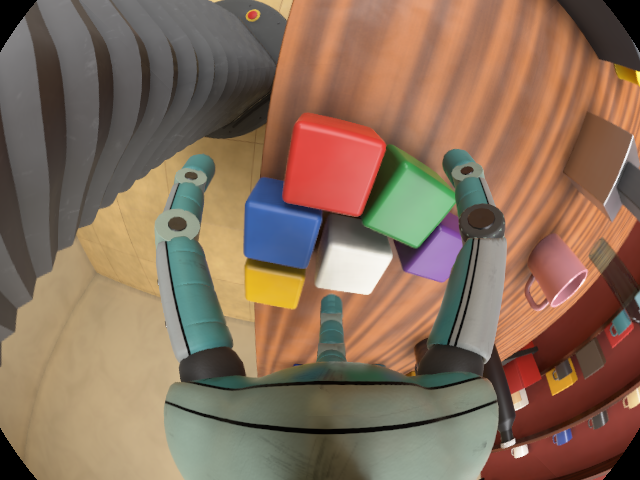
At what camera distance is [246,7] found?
1.339 ft

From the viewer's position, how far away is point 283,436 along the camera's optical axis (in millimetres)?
20

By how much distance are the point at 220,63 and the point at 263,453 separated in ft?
1.28

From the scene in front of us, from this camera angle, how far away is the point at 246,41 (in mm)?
379

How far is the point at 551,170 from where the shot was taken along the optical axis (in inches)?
6.28

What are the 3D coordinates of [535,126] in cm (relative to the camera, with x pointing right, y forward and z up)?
(22.6, 13.4, 11.9)

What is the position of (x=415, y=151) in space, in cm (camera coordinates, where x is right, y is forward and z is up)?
(8.4, 17.3, 7.7)

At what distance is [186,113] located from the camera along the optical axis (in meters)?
0.24

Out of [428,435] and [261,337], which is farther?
[261,337]

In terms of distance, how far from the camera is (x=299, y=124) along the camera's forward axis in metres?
0.12

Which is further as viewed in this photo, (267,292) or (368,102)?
(267,292)

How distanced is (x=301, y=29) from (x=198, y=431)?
0.21 metres

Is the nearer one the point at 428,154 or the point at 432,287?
the point at 428,154

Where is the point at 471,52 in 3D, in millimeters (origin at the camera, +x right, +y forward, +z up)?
(125, 107, 155)

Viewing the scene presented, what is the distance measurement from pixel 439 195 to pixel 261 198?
0.435 ft

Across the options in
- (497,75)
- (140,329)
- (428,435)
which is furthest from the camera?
(140,329)

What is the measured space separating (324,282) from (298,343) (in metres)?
0.27

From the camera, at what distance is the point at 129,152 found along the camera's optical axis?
0.587ft

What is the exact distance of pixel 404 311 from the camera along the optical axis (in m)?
0.33

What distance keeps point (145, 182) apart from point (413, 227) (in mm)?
1530

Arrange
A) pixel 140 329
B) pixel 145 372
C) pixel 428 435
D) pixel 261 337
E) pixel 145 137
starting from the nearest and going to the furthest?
pixel 428 435 → pixel 145 137 → pixel 261 337 → pixel 145 372 → pixel 140 329

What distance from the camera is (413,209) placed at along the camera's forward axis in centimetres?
15.4

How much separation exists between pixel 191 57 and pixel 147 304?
249.2 centimetres
